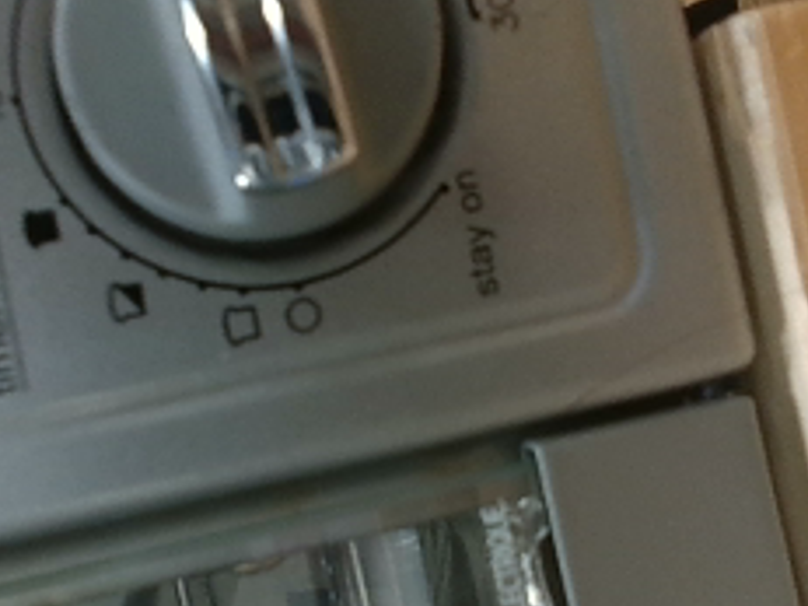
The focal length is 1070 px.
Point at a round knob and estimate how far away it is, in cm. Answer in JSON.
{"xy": [250, 99], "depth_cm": 8.6}
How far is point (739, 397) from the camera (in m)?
0.107
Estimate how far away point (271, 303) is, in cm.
10.0
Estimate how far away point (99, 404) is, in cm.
9.9
